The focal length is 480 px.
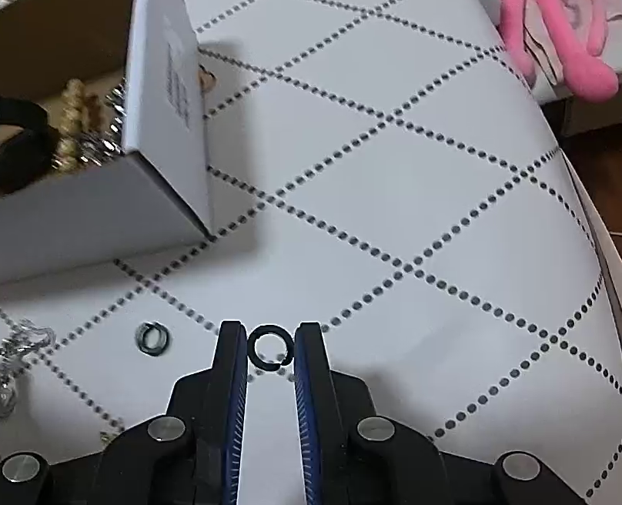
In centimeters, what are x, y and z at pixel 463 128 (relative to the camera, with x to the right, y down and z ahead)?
(6.7, -5.3, 19.5)

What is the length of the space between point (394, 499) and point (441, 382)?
0.339 ft

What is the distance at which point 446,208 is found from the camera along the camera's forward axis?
185 mm

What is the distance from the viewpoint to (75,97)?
213 millimetres

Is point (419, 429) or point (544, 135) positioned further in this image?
point (544, 135)

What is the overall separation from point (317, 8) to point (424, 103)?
0.085 metres

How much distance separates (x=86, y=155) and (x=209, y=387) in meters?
0.161

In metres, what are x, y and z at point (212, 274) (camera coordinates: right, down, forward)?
(-0.040, 0.009, 0.191)

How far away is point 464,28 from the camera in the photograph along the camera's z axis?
212 millimetres

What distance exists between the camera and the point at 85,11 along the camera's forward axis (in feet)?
0.640

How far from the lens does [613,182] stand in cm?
62.0

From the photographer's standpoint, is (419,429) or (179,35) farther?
(179,35)

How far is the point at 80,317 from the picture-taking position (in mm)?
194

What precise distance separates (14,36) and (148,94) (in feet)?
0.421

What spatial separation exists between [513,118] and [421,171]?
5.1cm

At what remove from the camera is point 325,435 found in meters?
0.085

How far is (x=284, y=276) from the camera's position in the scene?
187 mm

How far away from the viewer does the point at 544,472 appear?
7.0 centimetres

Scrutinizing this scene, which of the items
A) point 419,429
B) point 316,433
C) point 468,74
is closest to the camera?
point 316,433

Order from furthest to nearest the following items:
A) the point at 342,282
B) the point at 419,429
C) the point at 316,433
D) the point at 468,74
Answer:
the point at 468,74, the point at 342,282, the point at 419,429, the point at 316,433

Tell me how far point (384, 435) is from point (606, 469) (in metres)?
0.127

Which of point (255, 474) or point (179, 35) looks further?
point (179, 35)

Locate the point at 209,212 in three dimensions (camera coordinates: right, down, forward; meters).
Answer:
(-0.043, -0.017, 0.199)
